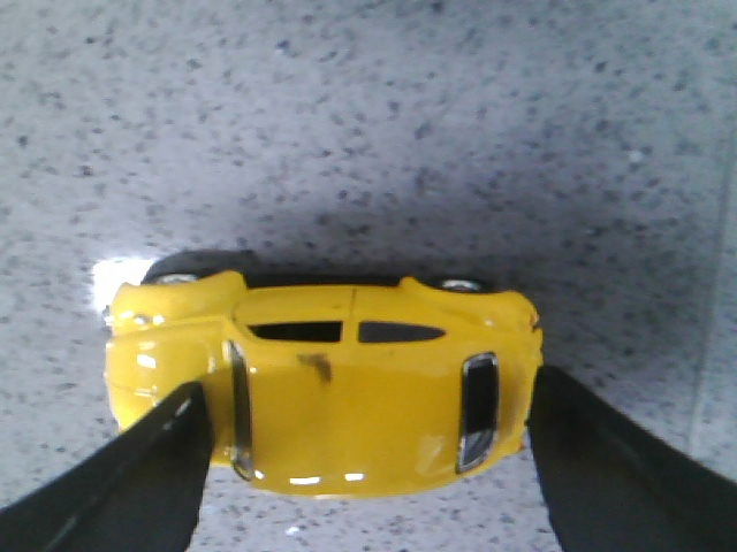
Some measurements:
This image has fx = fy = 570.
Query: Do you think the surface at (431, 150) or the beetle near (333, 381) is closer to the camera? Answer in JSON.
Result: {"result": "beetle near (333, 381)"}
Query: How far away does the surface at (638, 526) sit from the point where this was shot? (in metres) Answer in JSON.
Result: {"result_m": 0.074}
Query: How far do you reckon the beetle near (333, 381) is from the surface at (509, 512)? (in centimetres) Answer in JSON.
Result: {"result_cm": 8.5}
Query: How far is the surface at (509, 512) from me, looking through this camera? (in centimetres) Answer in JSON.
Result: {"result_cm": 16.2}
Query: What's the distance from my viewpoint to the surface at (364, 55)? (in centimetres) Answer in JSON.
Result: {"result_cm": 13.5}
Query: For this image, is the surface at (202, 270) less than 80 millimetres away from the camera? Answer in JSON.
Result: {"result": false}
